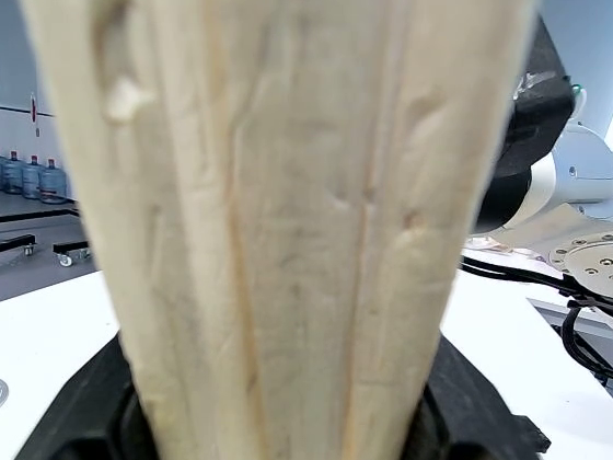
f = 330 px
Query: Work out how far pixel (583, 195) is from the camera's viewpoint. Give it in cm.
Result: Close to 18.6 cm.
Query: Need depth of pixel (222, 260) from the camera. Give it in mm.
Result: Depth: 47 mm.
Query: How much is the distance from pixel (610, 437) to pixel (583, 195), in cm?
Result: It's about 30.3 cm.
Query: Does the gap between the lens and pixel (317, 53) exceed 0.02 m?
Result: yes
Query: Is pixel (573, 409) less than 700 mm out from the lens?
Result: yes
